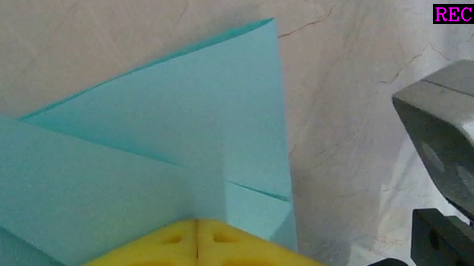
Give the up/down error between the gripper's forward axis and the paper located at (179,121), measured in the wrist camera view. up 30 millimetres
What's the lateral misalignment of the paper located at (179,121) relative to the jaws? left 4 millimetres
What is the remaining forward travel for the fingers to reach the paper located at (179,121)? 8 millimetres
